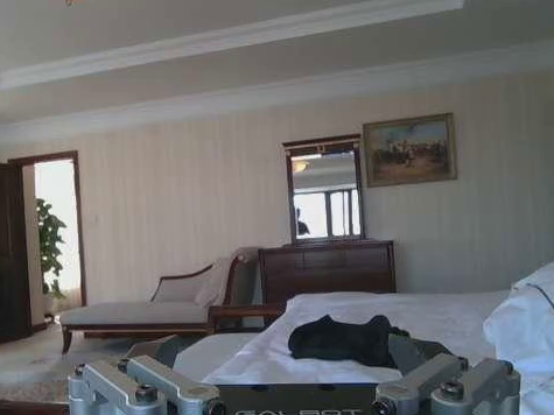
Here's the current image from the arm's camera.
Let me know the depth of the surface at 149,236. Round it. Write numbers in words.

Four hundred seventy-five centimetres

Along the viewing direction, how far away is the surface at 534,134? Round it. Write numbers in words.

Four hundred nine centimetres

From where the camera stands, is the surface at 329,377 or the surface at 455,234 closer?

The surface at 329,377

